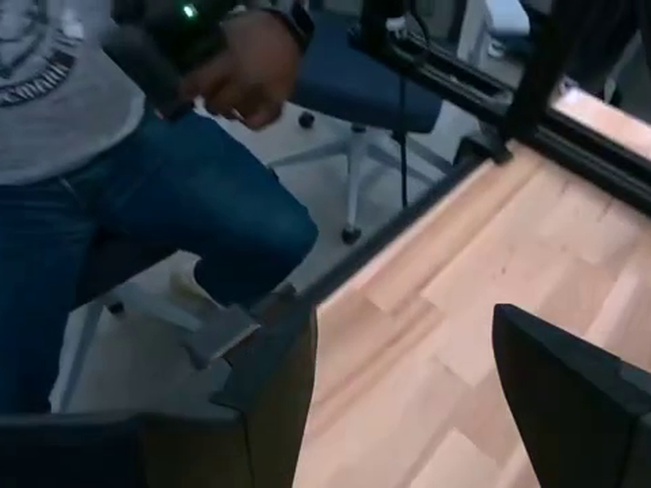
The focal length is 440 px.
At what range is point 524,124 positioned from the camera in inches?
19.39

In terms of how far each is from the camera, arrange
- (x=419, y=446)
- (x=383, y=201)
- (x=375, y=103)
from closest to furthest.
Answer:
(x=419, y=446), (x=375, y=103), (x=383, y=201)

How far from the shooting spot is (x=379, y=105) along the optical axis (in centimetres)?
108.9

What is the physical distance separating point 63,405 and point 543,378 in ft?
4.022

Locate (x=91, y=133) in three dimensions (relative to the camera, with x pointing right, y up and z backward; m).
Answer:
(-0.316, 0.150, -0.626)

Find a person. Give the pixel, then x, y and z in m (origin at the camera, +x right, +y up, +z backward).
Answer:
[94, 163], at (-0.340, 0.120, -0.682)

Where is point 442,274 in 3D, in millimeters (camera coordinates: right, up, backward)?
(106, -27, -388)

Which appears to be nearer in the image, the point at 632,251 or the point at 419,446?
the point at 419,446

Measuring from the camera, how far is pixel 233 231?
0.753 meters

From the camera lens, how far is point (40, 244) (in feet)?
2.124

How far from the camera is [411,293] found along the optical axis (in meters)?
0.374

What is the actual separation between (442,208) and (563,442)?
0.379m

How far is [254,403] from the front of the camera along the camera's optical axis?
65 mm

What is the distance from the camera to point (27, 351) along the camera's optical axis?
0.619 meters

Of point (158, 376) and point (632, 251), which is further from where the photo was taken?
point (158, 376)

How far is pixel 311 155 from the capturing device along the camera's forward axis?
1.610 metres

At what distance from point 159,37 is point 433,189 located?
28.0 centimetres

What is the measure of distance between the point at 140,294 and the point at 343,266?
36.64 inches
